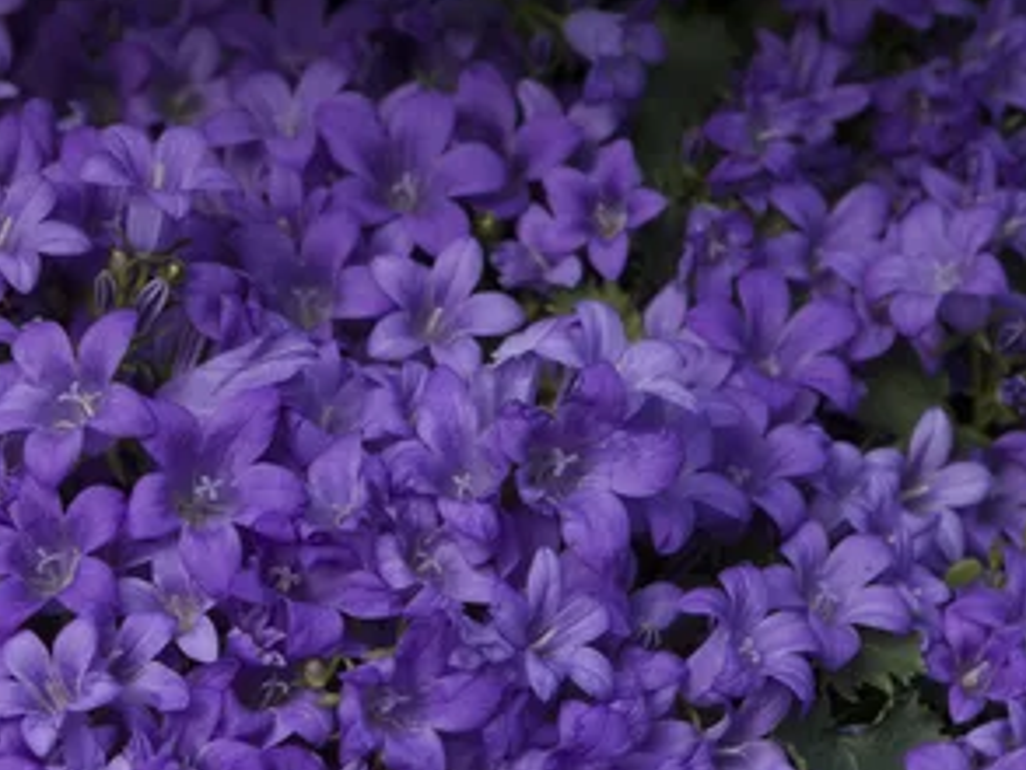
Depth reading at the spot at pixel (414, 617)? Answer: 0.720m
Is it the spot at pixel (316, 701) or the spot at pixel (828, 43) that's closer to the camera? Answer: the spot at pixel (316, 701)
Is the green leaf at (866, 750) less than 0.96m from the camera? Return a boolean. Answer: true
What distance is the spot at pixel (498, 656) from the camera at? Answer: 0.718m
